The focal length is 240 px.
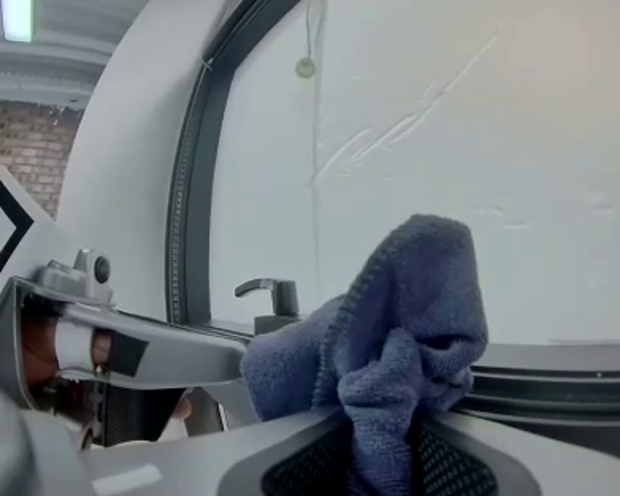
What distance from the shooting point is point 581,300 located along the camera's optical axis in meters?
0.082

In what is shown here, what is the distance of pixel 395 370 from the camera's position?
7.2 cm

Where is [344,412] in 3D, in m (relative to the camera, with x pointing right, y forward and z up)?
(0.010, 0.078, -0.062)

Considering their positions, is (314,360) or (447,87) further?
(447,87)

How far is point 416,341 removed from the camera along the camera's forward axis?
0.258 feet

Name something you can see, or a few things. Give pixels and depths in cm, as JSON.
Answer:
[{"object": "cloth", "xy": [394, 336], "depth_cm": 8.2}]

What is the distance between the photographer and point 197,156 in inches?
23.94

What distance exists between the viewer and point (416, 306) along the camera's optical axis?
0.269 ft

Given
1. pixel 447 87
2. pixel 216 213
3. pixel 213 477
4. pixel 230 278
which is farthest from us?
pixel 216 213

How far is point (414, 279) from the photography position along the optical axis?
0.084m

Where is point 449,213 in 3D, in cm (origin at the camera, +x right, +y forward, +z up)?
(10.4, 16.3, 3.0)

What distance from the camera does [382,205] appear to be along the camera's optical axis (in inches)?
8.43

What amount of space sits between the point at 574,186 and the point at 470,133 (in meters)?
0.089

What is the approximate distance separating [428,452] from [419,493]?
0.083ft

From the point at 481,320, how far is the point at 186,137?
721mm

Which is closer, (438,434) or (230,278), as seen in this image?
(438,434)

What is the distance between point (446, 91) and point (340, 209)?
0.154 meters

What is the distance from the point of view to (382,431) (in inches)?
2.55
